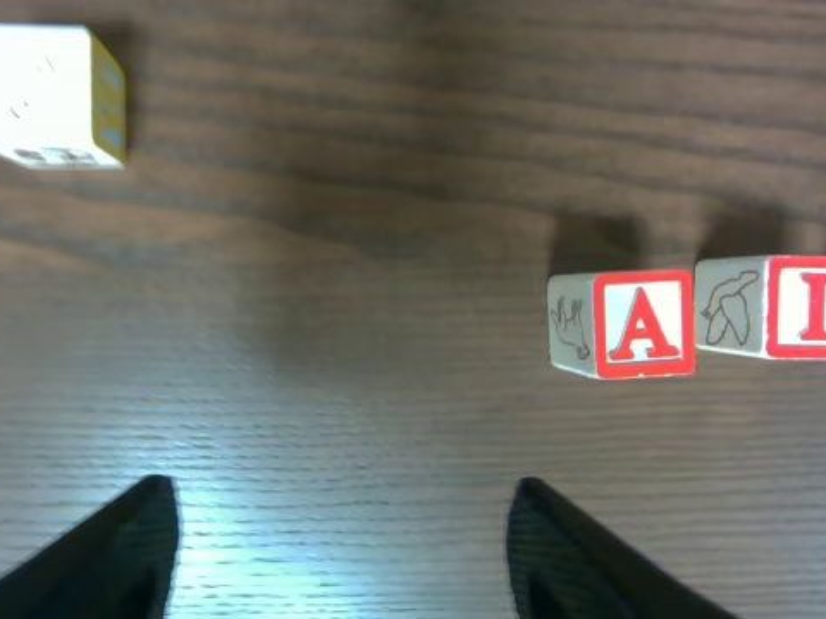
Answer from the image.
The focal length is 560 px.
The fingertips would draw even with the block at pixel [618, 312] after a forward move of 6.8 centimetres.
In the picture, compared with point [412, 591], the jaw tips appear higher.
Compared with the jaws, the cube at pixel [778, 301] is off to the right.
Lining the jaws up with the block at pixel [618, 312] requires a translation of 7.9 centimetres to the right and 0.4 centimetres up.
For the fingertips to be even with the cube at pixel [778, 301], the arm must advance 7.2 centimetres.
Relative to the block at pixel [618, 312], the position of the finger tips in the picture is lower.
